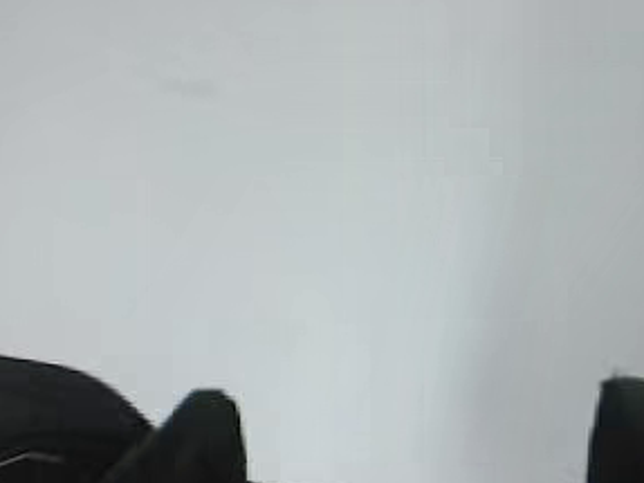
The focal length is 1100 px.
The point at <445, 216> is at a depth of 12.4 in.
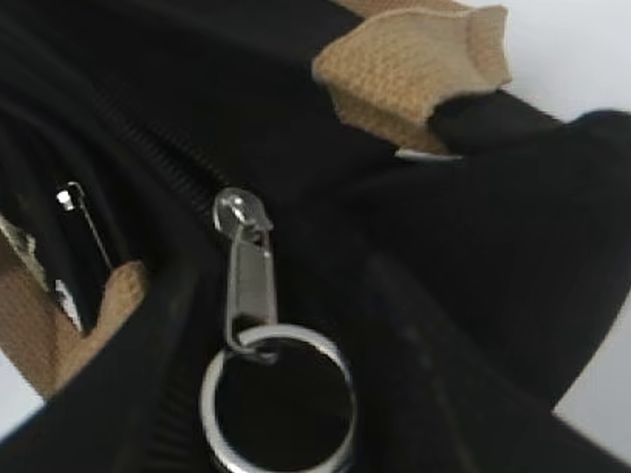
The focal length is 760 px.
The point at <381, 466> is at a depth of 4.3 in.
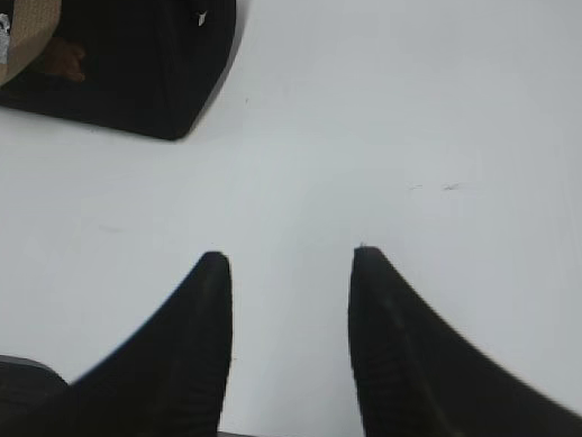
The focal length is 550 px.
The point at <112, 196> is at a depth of 15.9 in.
